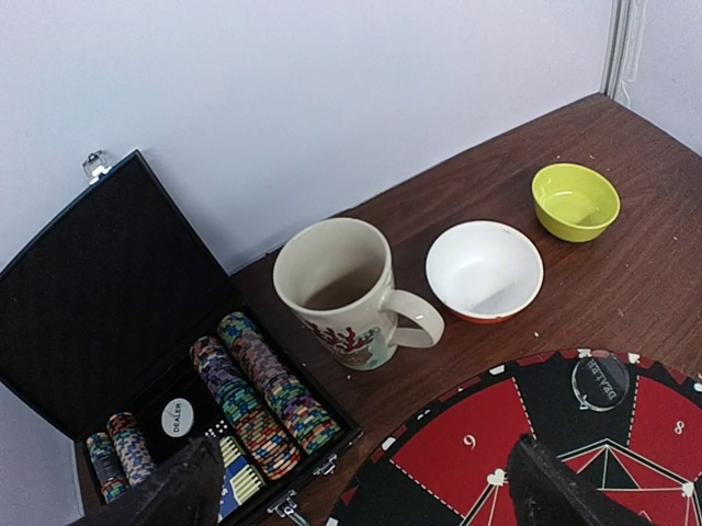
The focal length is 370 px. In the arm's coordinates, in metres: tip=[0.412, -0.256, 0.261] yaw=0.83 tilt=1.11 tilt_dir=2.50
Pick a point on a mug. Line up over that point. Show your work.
Mug: pixel (332, 271)
Spot straight below the gripper: (421, 501)
Gap right in the image ≈ -0.062 m
Gap up in the image ≈ 0.197 m
Image right, in the arm's axes = (cos(yaw), sin(yaw)) = (cos(0.83), sin(0.83)) = (0.675, 0.738)
Image up, in the arm's axes = (-sin(yaw), cos(yaw)) = (-0.738, 0.675)
Move = gap right × image right + gap up × image up = -0.062 × (0.675, 0.738) + 0.197 × (-0.738, 0.675) = (-0.187, 0.087) m
Target = tip + move = (0.412, -0.256) + (-0.187, 0.087) = (0.225, -0.169) m
Length of the move = √((-0.187)² + 0.087²) = 0.206 m
Lined up before moving (within 0.02 m)? 0.206 ≥ 0.02, so no
